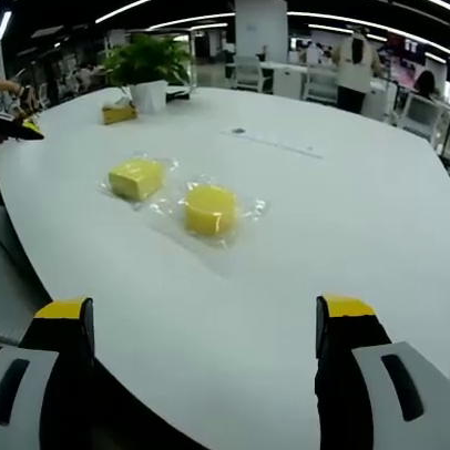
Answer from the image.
The depth of the square block located at (136, 177) relative to the potted plant, from the camera's perspective: closer.
Which way the square block located at (136, 177) moves to reach the round block located at (211, 210), left or right in the image: right.
The vertical direction in the picture that takes the small tan box located at (119, 113) to the round block located at (211, 210) is down.
The displacement taking the small tan box located at (119, 113) to the square block located at (136, 177), expressed in the camera's left/right, up/down and forward/back, is 20.3 cm to the right, 28.0 cm down and 41.1 cm back.
camera-frame move from the round block located at (211, 210) to the potted plant located at (146, 58): 21.8 cm to the left, 52.6 cm up and 42.0 cm forward
